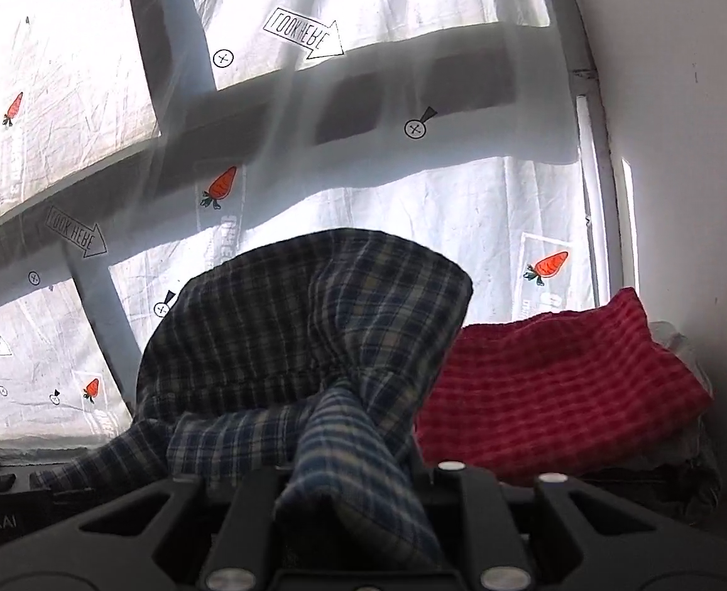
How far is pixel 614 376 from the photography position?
1.178 feet

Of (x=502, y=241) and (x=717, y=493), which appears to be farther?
(x=502, y=241)

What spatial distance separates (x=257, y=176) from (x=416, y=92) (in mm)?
247

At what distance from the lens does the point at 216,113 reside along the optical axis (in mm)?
608

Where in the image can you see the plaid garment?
(313,322)

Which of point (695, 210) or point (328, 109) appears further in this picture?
point (328, 109)

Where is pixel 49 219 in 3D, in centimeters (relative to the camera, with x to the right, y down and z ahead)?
(-54.5, -14.2, 67.6)

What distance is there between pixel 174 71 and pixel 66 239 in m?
0.340

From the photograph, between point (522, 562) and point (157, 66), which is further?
point (157, 66)

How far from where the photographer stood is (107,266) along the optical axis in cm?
69.6

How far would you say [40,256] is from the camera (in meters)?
0.700

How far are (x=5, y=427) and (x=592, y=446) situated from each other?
4.102ft

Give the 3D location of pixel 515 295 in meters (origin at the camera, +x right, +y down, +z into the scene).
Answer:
(0.226, -0.002, 0.672)

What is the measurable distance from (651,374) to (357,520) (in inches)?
13.53

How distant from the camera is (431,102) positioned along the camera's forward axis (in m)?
0.583

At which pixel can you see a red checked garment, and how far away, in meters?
[558,391], 0.383 meters

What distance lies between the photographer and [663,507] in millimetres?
322

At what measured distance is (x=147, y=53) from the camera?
0.590 metres

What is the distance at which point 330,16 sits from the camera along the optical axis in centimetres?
55.1
